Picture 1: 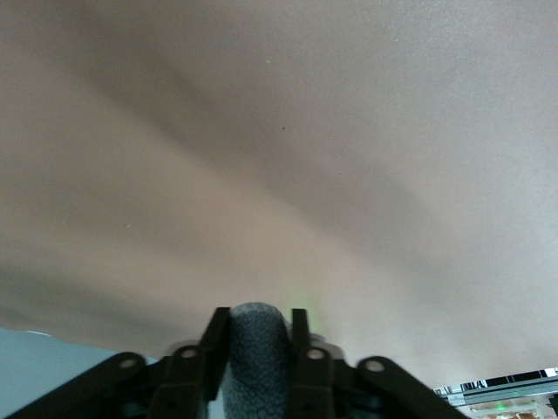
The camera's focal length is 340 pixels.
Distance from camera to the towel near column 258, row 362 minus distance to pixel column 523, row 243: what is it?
-30.2 cm

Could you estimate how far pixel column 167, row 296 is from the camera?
51.9 cm

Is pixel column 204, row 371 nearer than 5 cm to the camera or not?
no

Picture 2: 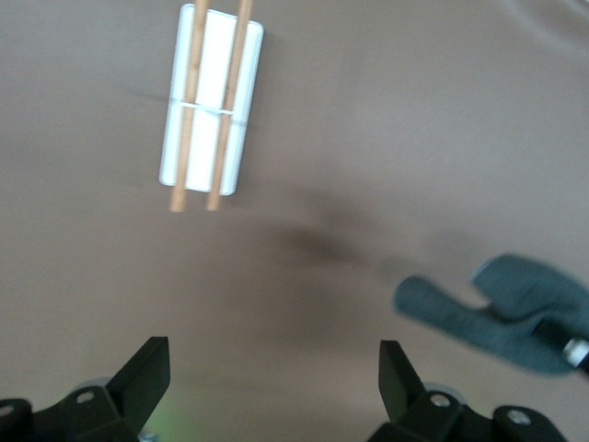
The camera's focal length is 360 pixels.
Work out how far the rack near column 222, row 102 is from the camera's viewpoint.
42.6 cm

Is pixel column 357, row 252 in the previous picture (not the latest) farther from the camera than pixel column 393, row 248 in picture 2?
no

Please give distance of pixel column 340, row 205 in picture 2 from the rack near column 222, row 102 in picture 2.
25.3 cm

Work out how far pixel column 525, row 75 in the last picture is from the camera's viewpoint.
56.9 cm

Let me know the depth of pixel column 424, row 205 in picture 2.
61.1 cm

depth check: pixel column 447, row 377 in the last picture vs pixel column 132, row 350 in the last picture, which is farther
pixel column 447, row 377 in the last picture

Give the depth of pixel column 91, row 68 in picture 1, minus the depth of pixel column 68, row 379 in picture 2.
-35.7 cm

